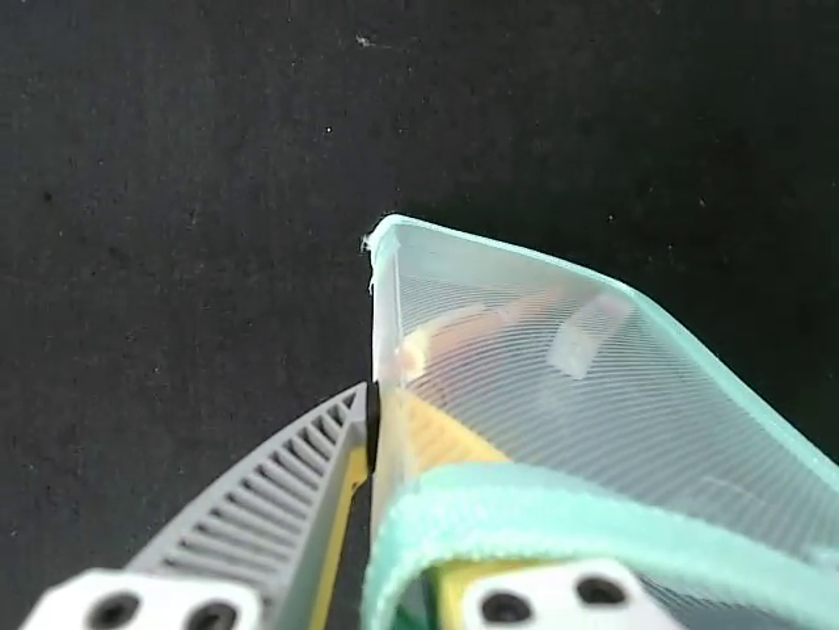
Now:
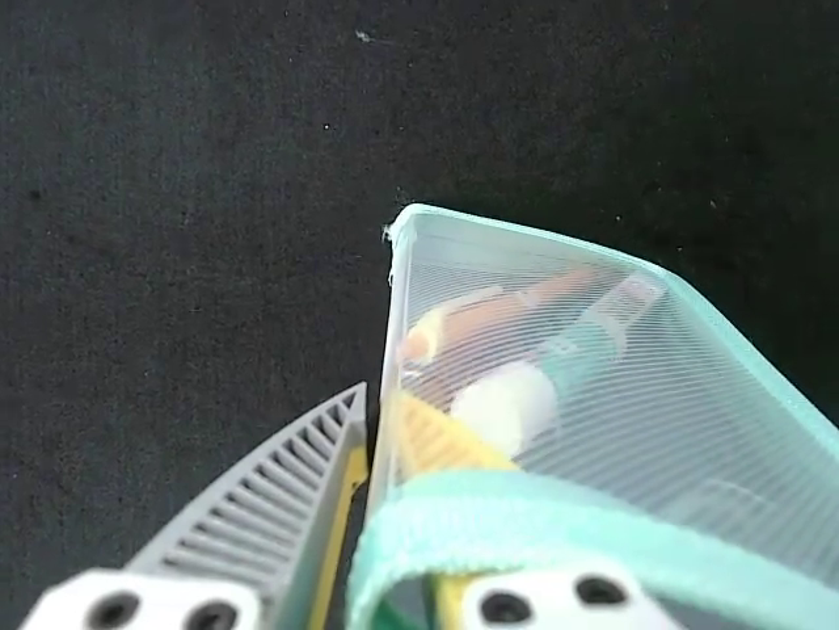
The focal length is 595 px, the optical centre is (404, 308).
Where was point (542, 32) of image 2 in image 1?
[537, 36]
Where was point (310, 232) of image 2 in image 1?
[313, 232]
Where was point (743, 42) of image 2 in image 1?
[733, 45]
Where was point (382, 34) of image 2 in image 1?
[382, 39]
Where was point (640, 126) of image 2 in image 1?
[632, 128]
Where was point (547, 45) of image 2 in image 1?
[542, 49]
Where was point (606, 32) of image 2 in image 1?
[599, 36]
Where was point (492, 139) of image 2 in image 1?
[489, 141]
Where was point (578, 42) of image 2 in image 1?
[572, 46]
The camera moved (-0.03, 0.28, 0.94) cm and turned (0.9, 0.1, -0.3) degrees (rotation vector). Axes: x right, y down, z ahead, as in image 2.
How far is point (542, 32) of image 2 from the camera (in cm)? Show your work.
Same point in image 1: (537, 36)
Lens distortion: small
Corrected for the turn = (537, 36) rotated by (-0.9, -0.1, 0.3) degrees = (536, 48)
Disparity in y = 48 - 32 = 16 px
Pixels from centre = 48 - 308 = -260 px
Depth = (focal length * move down - pixels from centre * move ahead) / disparity = (595 * 0.28 - (-260) * 0.94) / 16 = (166.6 - (-244.4)) / 16 = 411 / 16 = 25.7 cm
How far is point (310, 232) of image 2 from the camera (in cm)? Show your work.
Same point in image 1: (313, 232)
Lens distortion: small
Corrected for the turn = (313, 232) rotated by (-0.9, -0.1, 0.3) degrees = (312, 241)
Disparity in y = 241 - 232 = 9 px, too small to triangulate
Estimated depth ≈ 25.4 cm
